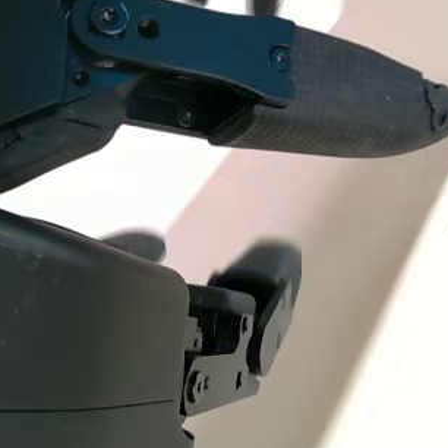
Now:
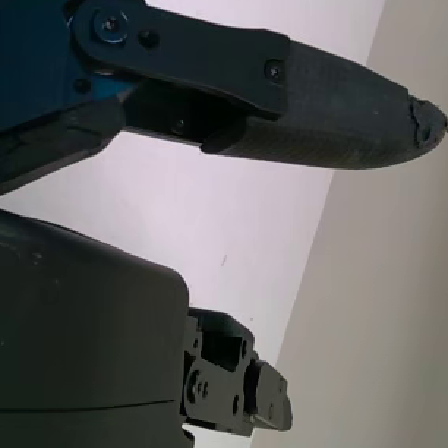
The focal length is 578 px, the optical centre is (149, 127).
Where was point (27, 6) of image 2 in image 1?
on the gripper
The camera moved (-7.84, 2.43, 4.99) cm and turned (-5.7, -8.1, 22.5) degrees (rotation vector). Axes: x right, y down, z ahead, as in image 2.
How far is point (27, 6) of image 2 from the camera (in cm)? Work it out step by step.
Same point in image 1: it moves with the camera, so can't triangulate
Estimated depth ≈ 8.0 cm
